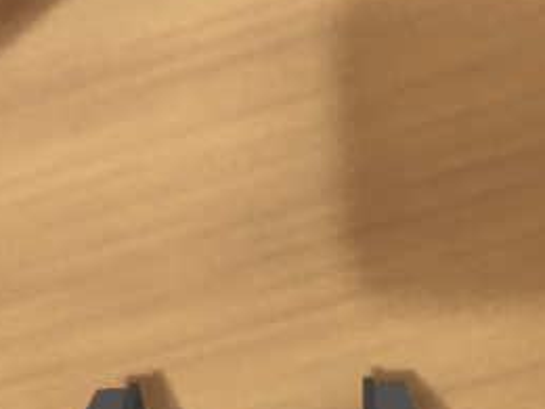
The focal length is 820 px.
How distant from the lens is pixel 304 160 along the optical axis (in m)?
0.11

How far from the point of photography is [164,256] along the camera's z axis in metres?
0.12

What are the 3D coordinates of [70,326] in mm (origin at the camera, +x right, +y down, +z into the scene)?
(-29, 17, 120)

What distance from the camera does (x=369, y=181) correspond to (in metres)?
0.11

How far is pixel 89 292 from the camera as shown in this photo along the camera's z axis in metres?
0.12

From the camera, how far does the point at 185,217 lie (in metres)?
0.11

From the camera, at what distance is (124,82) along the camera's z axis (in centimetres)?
11.0

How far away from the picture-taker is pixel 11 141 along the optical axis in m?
0.11

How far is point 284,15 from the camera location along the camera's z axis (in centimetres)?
10.6

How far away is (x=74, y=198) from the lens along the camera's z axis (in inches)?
4.53
